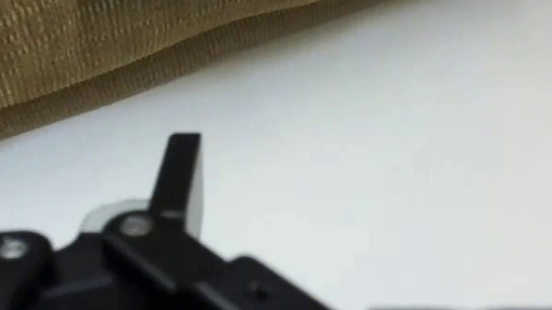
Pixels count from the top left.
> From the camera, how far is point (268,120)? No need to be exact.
Somewhere near 45 cm.
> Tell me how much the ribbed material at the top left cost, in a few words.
Can't tell from the photo.
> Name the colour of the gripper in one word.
Black
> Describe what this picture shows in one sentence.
A black gripper with visible screws reaches in from the lower left over a plain white surface, with a ribbed brown material along the upper left edge.
